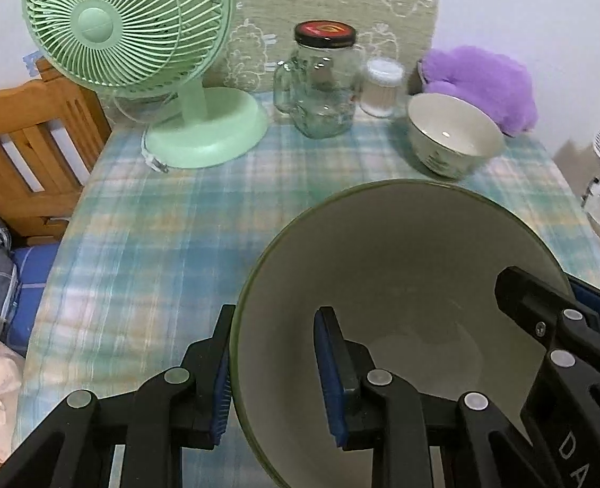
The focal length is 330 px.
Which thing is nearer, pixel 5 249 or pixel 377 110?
pixel 377 110

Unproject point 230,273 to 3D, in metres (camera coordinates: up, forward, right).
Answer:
(-0.027, 0.293, -0.063)

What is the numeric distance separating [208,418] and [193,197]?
0.309m

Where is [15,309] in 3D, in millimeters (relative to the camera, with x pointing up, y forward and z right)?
(-164, 534, -658)

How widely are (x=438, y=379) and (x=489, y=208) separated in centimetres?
8.1

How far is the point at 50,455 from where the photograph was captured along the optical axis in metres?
0.044

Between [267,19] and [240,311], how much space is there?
0.438 meters

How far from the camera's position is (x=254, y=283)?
0.101m

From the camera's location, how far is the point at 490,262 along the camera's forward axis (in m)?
0.120

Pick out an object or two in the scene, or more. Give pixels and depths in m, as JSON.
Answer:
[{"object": "plaid table", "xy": [177, 220], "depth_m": 0.326}, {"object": "cotton swab jar", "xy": [384, 86], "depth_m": 0.394}, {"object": "smaller cream bowl", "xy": [455, 135], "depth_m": 0.367}, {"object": "black lid", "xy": [325, 36], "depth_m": 0.294}, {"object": "green fan", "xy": [128, 17], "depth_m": 0.179}, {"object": "purple plush", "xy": [478, 86], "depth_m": 0.387}]

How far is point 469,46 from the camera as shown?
0.386 meters

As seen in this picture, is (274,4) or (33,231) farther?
(33,231)

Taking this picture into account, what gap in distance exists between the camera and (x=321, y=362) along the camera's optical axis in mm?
97

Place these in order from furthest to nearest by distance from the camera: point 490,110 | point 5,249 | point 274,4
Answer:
1. point 5,249
2. point 490,110
3. point 274,4

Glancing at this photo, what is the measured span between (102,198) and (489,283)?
1.295ft

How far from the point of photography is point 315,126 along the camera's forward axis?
38.7 centimetres

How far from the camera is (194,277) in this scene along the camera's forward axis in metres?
0.290

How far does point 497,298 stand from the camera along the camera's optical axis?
0.118 m
